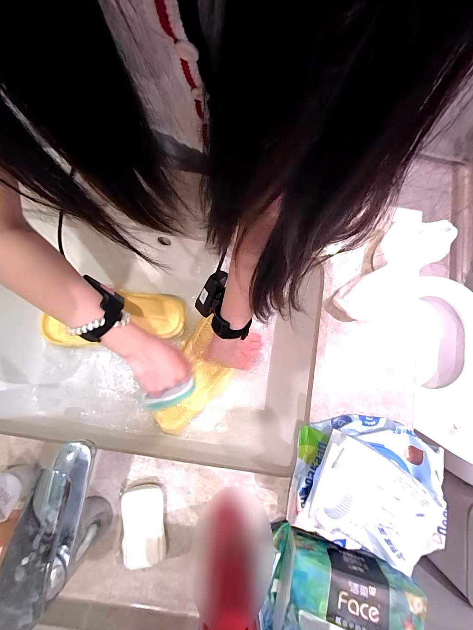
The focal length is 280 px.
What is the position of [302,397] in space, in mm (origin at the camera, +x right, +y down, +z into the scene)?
(104, 129, 431)

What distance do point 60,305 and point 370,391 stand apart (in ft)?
1.339

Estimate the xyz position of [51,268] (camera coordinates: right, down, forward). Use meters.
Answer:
(-0.194, -0.048, 0.289)

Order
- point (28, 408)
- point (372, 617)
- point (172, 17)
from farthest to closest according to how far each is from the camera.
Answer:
point (28, 408) > point (372, 617) > point (172, 17)

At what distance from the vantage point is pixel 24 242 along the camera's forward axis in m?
0.267

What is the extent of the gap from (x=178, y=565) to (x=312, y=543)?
0.162 m

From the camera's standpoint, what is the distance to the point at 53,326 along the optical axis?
1.562 feet

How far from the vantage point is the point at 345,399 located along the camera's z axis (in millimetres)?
375

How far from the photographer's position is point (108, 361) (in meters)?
0.522

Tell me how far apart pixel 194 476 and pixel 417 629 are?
0.265 metres

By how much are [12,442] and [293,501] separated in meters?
0.358

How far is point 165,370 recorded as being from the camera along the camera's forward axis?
430 mm

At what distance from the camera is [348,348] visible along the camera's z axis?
389mm

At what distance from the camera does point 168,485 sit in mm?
349

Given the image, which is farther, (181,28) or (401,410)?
(401,410)

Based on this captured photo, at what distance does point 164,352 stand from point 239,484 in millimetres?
213

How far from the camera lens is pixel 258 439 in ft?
1.556

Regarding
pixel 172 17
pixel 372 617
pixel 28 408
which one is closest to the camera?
pixel 172 17

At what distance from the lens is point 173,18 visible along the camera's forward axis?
0.142 metres

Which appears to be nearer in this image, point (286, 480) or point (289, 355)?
point (286, 480)

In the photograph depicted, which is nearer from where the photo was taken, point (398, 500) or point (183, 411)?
point (398, 500)

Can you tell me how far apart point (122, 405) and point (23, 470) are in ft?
0.588

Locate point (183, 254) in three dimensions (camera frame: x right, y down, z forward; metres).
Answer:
(-0.093, -0.107, 0.485)
